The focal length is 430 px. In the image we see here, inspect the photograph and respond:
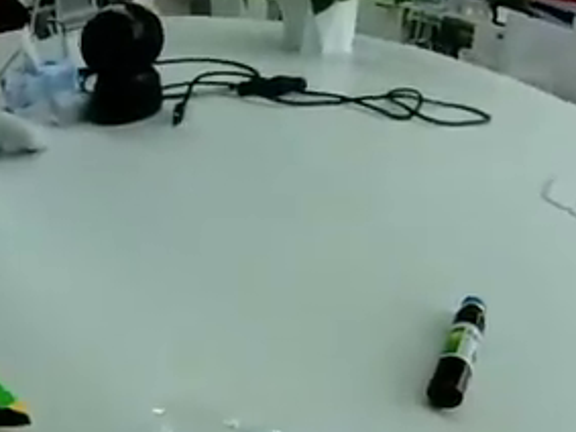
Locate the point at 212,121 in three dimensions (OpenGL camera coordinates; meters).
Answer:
(-0.080, 0.106, -0.464)

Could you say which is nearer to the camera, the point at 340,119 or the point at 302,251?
the point at 302,251

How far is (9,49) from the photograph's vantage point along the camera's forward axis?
1190mm

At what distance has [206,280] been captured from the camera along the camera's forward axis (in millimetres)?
246

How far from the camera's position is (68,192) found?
33.5 centimetres

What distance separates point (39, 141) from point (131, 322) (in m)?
0.300

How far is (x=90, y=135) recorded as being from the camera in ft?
1.451

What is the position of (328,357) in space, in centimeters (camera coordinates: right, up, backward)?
(2.1, -6.9, -20.3)

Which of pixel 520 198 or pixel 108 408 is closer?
pixel 108 408

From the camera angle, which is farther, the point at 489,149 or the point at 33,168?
the point at 489,149

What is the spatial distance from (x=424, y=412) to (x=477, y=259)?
137 millimetres

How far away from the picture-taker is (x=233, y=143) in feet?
1.354

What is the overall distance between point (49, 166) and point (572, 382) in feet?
1.515

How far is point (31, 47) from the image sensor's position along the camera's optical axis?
1.728 ft

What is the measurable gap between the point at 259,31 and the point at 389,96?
0.592 meters

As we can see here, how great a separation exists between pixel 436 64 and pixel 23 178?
0.789 meters

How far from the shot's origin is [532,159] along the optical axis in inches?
17.90

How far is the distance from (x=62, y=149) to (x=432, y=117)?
1.428 feet

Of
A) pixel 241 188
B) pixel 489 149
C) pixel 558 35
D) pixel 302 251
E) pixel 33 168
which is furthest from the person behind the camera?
pixel 558 35

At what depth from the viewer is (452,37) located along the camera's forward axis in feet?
11.410

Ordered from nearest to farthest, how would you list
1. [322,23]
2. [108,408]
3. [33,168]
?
[108,408]
[33,168]
[322,23]

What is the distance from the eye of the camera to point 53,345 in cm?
19.8

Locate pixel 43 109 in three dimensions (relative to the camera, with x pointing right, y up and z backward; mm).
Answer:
(-315, 160, -498)
